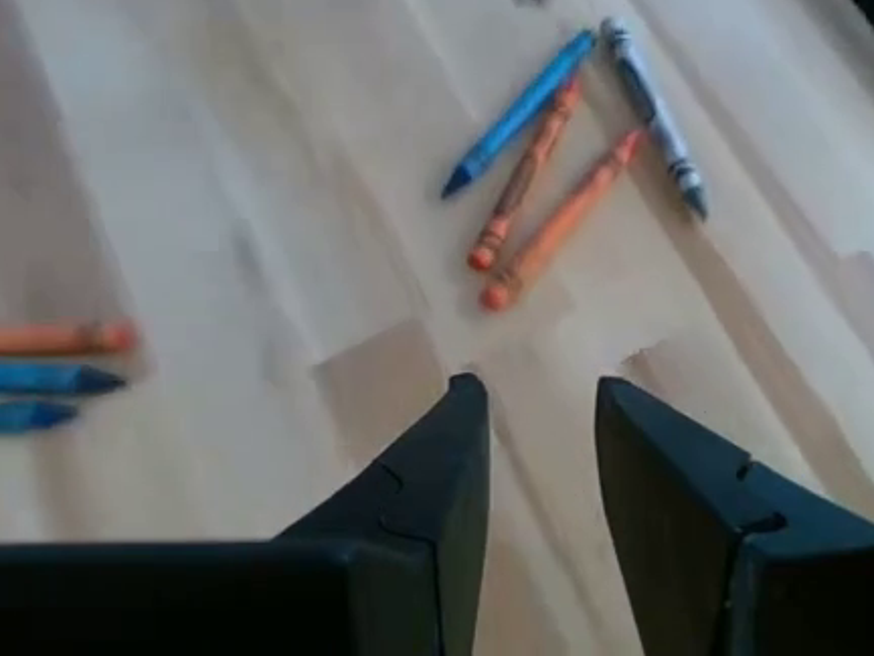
Suppose the camera faces due south. Is the grey crayon at pixel (646,100) on the west or east side of the orange crayon at pixel (510,280)? Answer: west
If you slide a sheet of paper down over the printed photo from its top edge, which of the orange crayon at pixel (510,280) or the blue crayon at pixel (533,98) gets hidden first? Answer: the blue crayon
From the camera's view, the space between the grey crayon at pixel (646,100) and the orange crayon at pixel (510,280) lies on which side of the orange crayon at pixel (510,280), left or right? Answer: right
